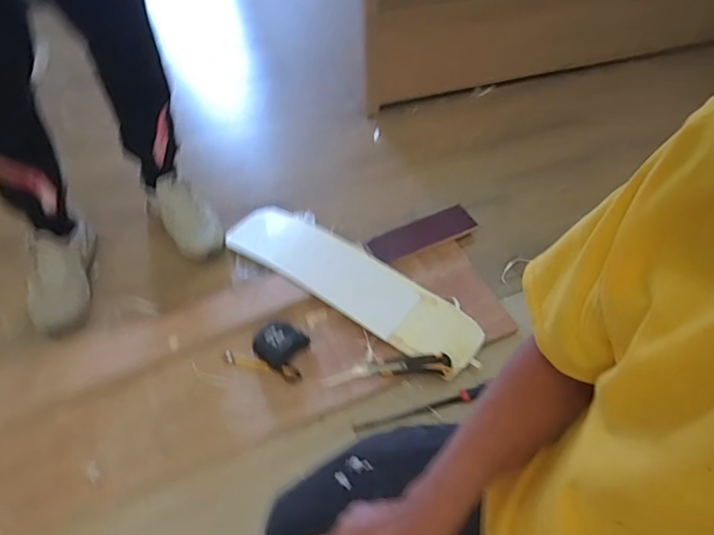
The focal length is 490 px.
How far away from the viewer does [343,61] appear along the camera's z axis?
1.42m

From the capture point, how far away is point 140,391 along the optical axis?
0.88 m

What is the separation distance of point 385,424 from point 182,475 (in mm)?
331

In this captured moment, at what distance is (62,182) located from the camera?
91.7cm

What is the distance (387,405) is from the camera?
2.816ft

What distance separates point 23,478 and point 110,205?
2.276 ft

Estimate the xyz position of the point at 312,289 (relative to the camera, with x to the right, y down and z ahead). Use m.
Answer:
(-0.089, 0.045, 1.008)

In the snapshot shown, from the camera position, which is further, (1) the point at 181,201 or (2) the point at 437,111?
(2) the point at 437,111

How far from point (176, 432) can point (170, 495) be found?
10.1 cm

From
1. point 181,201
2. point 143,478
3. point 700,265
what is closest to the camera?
point 700,265

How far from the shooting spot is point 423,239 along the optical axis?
3.557ft

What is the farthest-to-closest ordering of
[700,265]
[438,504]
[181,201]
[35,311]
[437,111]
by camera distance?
[437,111] → [181,201] → [35,311] → [438,504] → [700,265]

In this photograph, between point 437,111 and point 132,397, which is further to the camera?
point 437,111

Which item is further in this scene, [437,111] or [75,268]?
[437,111]

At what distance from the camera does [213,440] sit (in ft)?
2.69

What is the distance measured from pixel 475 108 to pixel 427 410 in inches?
38.04

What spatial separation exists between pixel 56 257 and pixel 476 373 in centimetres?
82.5

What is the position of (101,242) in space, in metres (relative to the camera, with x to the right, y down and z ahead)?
(-0.530, -0.053, 1.071)

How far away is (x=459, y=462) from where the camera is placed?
0.45 metres

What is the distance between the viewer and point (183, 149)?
1.13 metres

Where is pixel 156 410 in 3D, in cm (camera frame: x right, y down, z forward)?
(-34.0, 24.4, 86.7)

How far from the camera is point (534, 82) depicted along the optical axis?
157.9cm

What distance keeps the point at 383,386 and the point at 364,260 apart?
0.916ft
